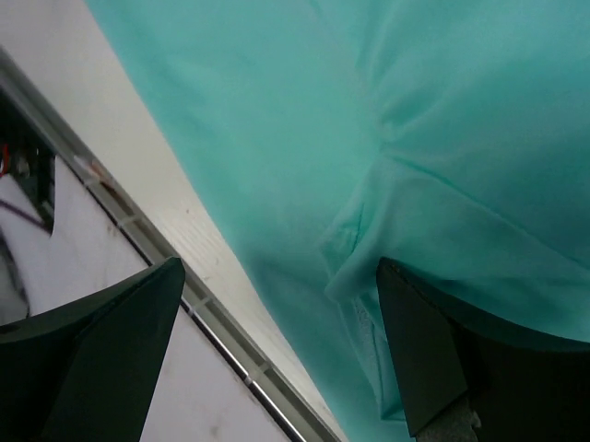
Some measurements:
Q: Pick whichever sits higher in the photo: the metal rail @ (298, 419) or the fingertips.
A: the fingertips
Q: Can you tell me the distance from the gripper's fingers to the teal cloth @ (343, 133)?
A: 2.4 in
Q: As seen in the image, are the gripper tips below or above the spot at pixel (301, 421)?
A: above
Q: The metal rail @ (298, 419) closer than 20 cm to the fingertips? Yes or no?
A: yes
